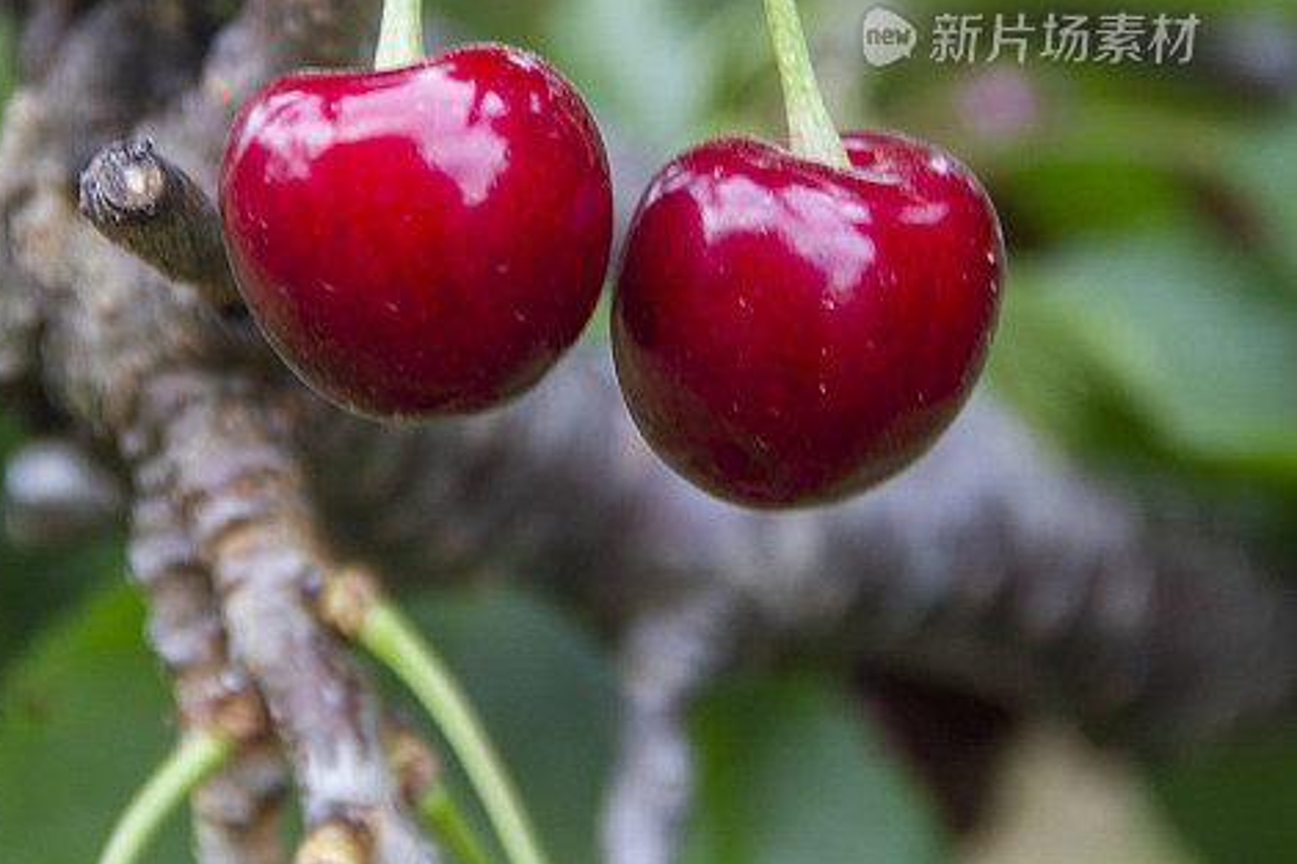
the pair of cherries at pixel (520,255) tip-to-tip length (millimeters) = 48
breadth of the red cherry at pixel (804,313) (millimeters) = 26
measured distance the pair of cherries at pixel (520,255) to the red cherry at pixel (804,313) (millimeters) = 19
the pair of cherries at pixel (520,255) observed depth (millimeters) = 206
